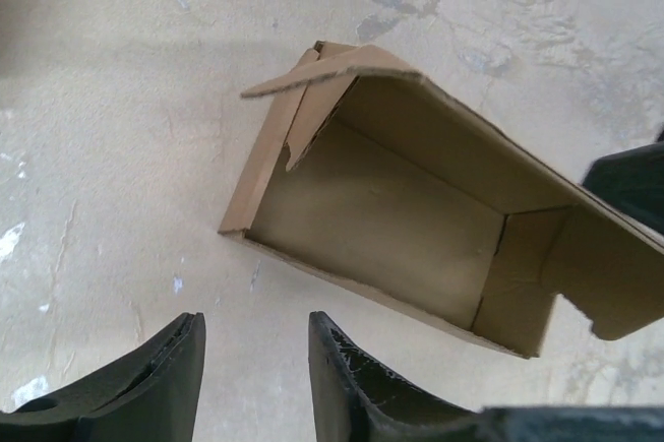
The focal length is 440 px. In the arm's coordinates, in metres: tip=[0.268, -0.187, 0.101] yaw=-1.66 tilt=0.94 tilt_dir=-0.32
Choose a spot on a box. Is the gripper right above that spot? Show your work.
Box: at (393, 195)
Where the gripper would land: (211, 307)
Offset right in the picture ≈ 0.110 m
Offset up in the picture ≈ 0.066 m
Picture right, in the arm's axes = (cos(yaw), sin(yaw)) = (cos(-1.66), sin(-1.66)) = (-0.089, -0.996)
Picture up, in the arm's axes = (-sin(yaw), cos(yaw)) = (0.996, -0.089)
Move = offset right × picture right + offset up × picture up = 0.110 × (-0.089, -0.996) + 0.066 × (0.996, -0.089) = (0.056, -0.115) m
Target = tip + move = (0.268, -0.187) + (0.056, -0.115) = (0.324, -0.302) m
Distance to move = √(0.056² + (-0.115)²) = 0.128 m
Lined up (within 0.02 m)? 0.128 ≥ 0.02, so no
